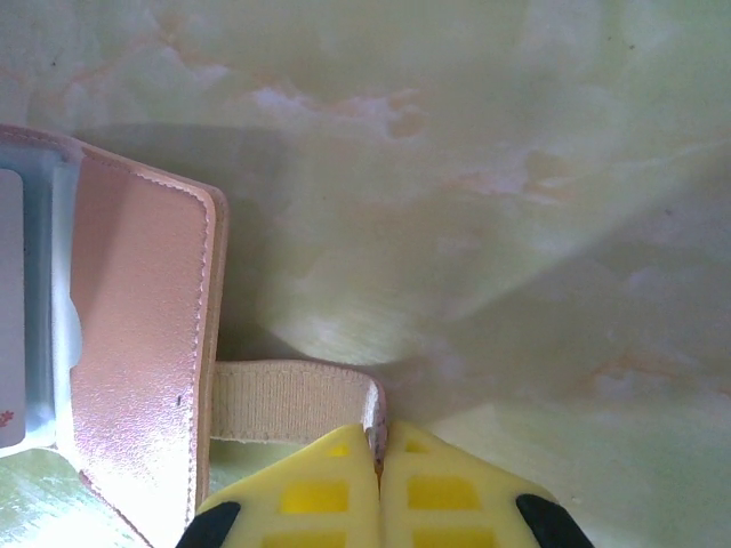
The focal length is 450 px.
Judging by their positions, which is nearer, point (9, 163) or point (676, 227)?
point (676, 227)

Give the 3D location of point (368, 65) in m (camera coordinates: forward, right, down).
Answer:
(0.092, 0.000, -0.043)

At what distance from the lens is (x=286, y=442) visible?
0.110m

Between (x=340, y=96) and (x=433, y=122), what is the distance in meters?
0.021

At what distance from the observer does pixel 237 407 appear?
0.368 ft

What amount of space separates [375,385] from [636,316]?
54 millimetres

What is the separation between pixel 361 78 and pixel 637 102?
52mm

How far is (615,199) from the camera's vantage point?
7.8 cm

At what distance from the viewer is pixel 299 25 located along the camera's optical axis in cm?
9.6

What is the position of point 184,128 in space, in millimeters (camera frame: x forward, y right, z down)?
(112, -47, -37)

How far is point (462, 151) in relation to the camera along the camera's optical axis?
3.43 inches

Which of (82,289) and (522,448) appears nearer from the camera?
(522,448)

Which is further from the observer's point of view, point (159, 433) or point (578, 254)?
point (159, 433)

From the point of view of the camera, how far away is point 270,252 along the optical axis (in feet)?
0.353

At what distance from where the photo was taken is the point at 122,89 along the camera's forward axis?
0.387 ft

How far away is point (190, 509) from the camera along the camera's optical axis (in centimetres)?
10.7

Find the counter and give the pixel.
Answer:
[514, 171]

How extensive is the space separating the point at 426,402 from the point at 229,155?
0.075 m
